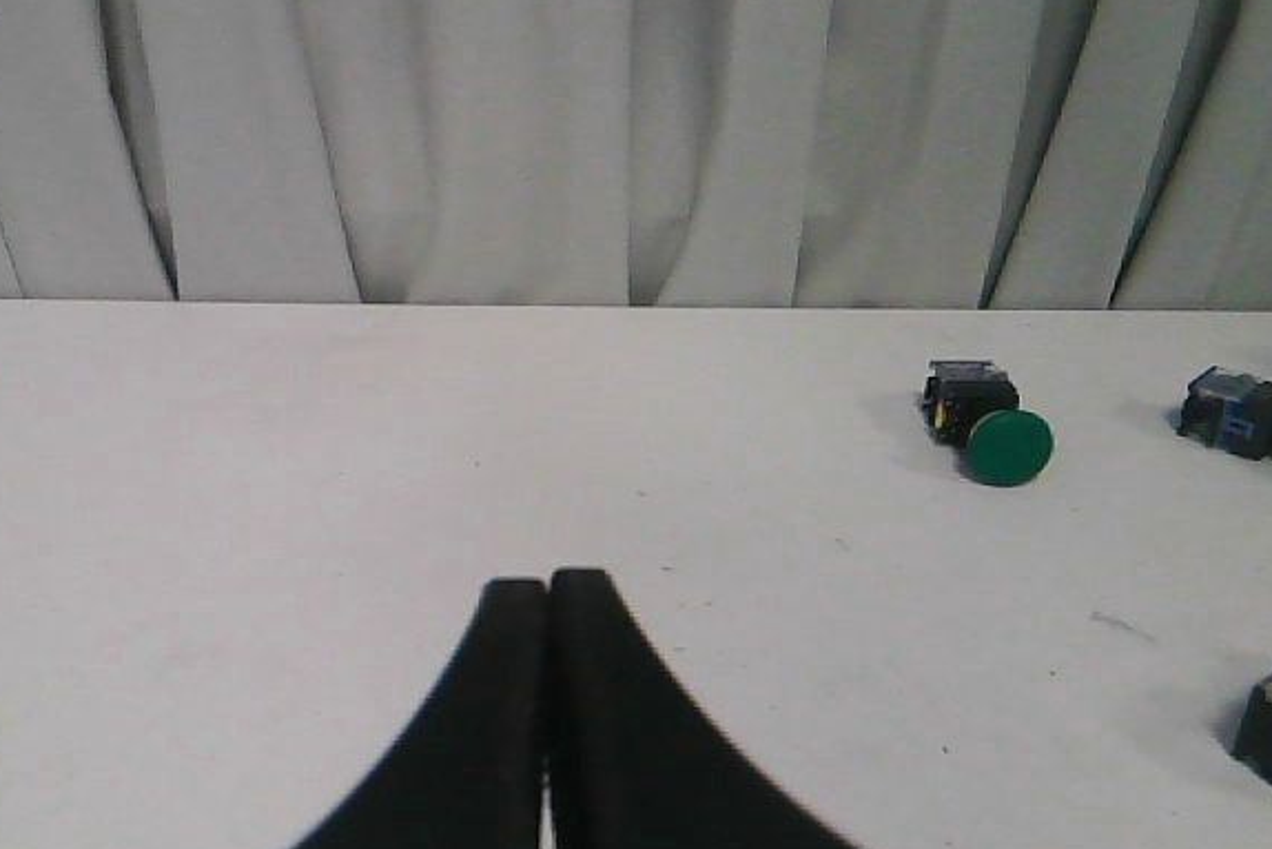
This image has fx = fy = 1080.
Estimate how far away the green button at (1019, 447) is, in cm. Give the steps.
Actual size ≈ 3.8 cm
Endpoints: (967, 447), (1051, 447)
Apparent size = 1051 − 967 = 84 px
Depth = focal length × actual size ÷ apparent size = 1080 × 3.8 ÷ 84 = 48.9 cm
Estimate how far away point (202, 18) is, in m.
0.591
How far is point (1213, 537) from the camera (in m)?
0.488
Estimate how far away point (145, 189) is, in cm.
65.6
